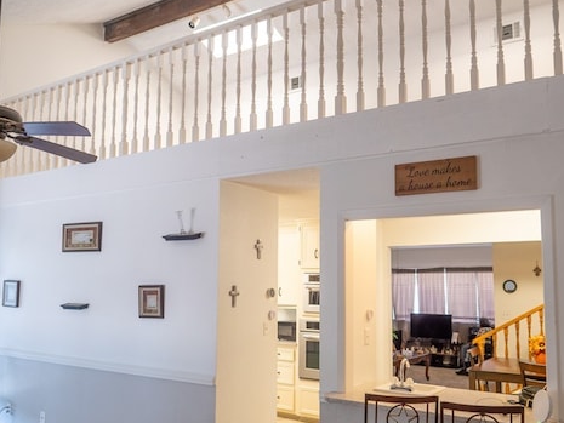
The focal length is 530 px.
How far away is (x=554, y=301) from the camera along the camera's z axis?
2.95m

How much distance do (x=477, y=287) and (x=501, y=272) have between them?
3998mm

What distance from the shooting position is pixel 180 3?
6.54 metres

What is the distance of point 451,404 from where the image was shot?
2.92 m

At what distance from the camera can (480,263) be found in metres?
10.8

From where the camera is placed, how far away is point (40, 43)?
673 centimetres

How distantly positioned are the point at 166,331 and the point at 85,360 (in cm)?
109

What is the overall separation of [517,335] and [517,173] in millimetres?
3185

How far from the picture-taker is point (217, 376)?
4.16m

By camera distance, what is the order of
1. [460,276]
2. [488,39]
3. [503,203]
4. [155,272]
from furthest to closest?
[460,276] → [488,39] → [155,272] → [503,203]

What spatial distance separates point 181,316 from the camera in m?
4.41

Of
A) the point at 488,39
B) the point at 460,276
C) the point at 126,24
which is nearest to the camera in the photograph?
the point at 488,39

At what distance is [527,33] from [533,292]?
462 cm

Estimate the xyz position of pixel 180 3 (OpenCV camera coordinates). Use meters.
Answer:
(-1.24, -2.53, 6.54)

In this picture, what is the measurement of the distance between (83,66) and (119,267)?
358 cm

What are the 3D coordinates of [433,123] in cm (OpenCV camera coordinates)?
(96, -56, 342)

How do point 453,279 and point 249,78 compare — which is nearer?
point 249,78

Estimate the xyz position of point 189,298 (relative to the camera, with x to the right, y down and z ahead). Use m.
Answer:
(-0.76, 0.72, 4.38)

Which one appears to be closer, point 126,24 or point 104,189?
point 104,189

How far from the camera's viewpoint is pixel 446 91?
3476 mm

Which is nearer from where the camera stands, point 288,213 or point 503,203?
point 503,203

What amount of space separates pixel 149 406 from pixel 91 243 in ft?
5.43

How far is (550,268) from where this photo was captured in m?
2.99
